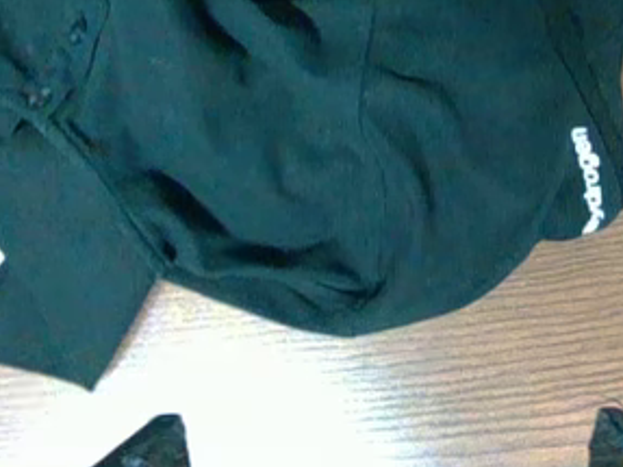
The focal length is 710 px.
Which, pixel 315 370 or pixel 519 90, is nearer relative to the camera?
pixel 519 90

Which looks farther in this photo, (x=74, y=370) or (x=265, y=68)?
(x=74, y=370)

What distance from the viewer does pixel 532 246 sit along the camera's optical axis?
0.336 m

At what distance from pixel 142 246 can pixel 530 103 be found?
19.2 centimetres

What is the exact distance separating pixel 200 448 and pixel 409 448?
103 millimetres

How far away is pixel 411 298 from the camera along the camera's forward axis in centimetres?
34.0

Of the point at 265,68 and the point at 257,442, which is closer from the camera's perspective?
the point at 265,68

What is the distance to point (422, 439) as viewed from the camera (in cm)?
34.9

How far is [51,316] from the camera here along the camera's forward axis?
36.0 cm

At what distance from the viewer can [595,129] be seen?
1.039ft

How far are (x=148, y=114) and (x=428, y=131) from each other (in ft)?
0.421

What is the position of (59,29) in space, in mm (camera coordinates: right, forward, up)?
(-119, 347, 98)

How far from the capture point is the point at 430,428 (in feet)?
1.143

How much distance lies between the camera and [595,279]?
342mm

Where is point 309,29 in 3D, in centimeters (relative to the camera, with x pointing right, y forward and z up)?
(0.0, 32.4, 9.4)

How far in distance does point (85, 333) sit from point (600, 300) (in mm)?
253

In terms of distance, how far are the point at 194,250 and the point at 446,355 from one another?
0.437 feet

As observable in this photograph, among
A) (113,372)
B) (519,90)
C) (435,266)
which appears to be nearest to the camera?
(519,90)

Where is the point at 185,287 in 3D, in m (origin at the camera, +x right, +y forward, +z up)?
(-0.062, 0.363, -0.027)

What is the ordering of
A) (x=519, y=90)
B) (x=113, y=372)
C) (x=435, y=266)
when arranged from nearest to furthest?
(x=519, y=90) → (x=435, y=266) → (x=113, y=372)

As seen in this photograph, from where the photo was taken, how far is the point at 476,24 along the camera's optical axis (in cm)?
32.0

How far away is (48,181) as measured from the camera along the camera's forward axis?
0.345 m

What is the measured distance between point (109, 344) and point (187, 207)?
76 millimetres
